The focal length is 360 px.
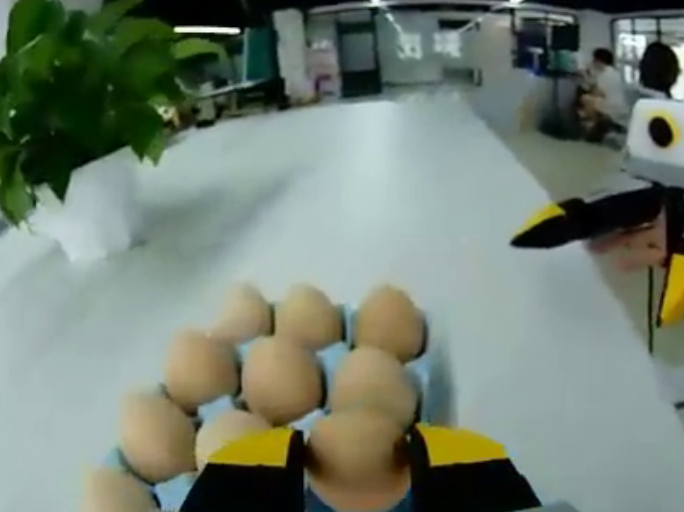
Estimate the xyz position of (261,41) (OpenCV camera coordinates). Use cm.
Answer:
(-34.2, -89.8, 131.3)

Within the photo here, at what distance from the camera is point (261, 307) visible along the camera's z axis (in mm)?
216

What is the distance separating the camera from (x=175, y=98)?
15.68 inches

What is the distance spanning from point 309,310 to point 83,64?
361 mm

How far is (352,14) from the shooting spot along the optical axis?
4.820 metres

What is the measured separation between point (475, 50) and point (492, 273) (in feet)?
18.943

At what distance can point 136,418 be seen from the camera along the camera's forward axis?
13.2 cm

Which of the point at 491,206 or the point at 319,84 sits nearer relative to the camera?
the point at 491,206

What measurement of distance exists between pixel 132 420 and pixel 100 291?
0.270 m

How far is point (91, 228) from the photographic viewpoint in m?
0.386

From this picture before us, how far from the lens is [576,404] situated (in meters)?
0.167

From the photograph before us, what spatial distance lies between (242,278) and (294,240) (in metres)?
0.078

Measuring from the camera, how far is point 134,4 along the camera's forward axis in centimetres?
28.5

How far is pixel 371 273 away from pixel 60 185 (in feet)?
1.095

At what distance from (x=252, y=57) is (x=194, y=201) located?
1072 mm

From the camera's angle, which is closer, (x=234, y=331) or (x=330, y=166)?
(x=234, y=331)

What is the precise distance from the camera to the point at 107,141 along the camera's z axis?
324 mm

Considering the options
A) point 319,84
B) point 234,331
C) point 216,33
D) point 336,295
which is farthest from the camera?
point 319,84

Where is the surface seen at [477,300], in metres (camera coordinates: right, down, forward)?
(0.104, 0.034, 0.265)

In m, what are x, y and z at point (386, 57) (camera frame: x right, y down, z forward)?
(0.685, -3.122, 5.086)

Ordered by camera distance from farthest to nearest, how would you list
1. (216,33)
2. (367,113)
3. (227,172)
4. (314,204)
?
(216,33) → (367,113) → (227,172) → (314,204)

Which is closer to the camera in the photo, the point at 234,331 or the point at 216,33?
the point at 234,331

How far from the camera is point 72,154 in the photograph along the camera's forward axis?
0.298 metres
